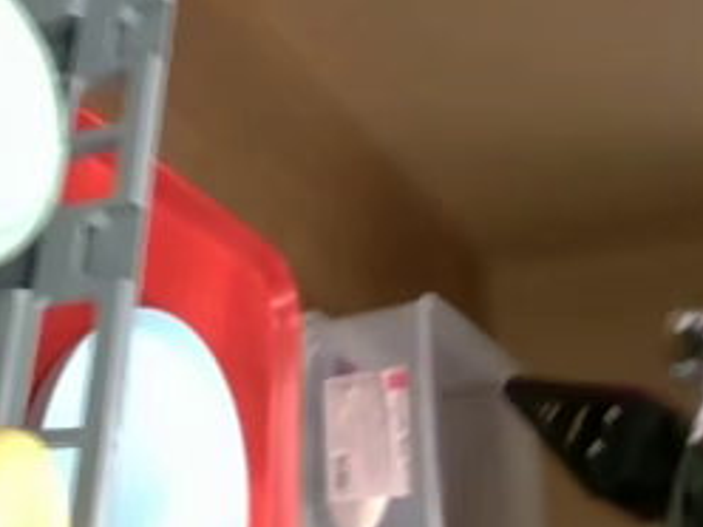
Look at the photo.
Camera-to-point (134, 24) range? Answer: Around 0.36 meters.
depth from camera for point (123, 313) Answer: Estimated at 0.31 meters.
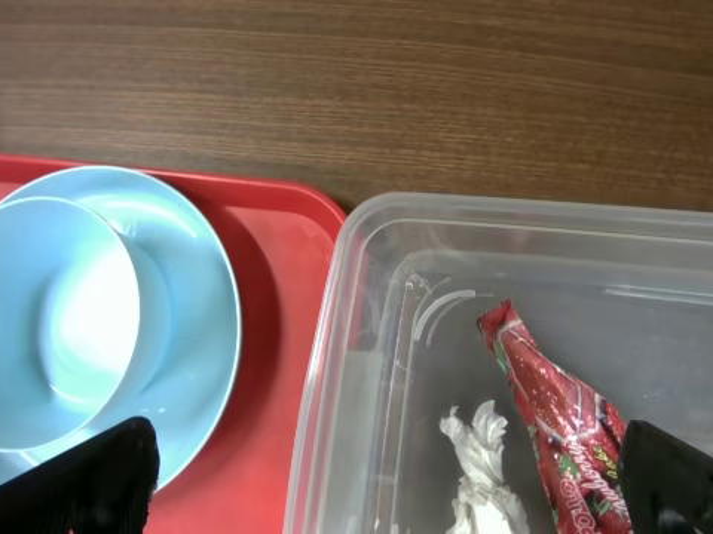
Camera-to-point (149, 340) range? Answer: Around 0.23 meters.
depth from camera for point (18, 137) Answer: Estimated at 0.32 meters.
